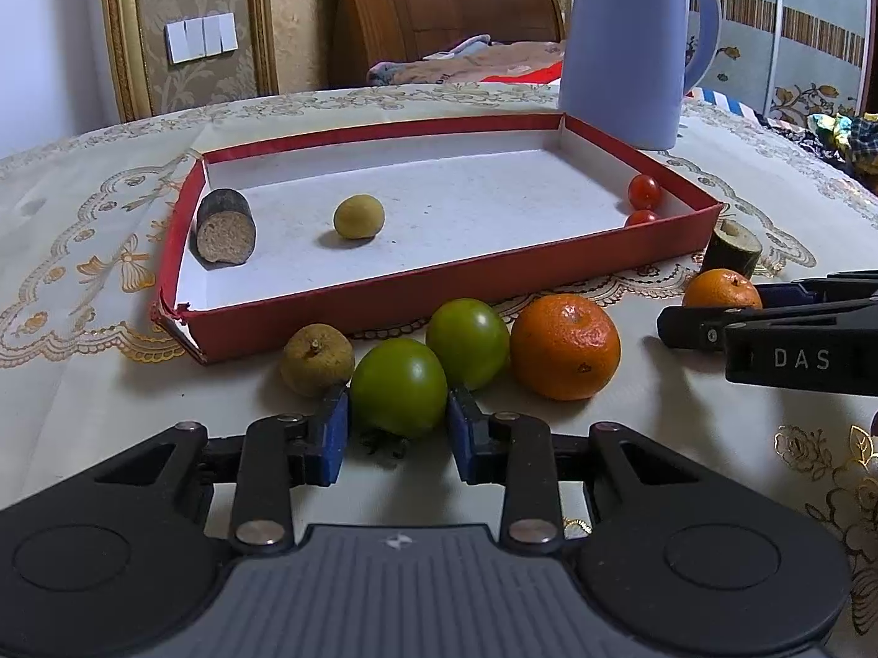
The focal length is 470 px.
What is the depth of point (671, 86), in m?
0.41
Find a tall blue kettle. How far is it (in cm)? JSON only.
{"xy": [632, 40], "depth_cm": 38.5}
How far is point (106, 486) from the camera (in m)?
0.06
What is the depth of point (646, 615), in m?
0.04
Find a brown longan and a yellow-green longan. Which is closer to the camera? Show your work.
Brown longan: pixel (316, 359), depth ≈ 16.3 cm
Yellow-green longan: pixel (360, 216), depth ≈ 25.9 cm
Compare the depths: 16.3 < 25.9
Closer to the camera: brown longan
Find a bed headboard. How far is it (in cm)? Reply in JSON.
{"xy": [432, 14], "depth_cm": 135.9}
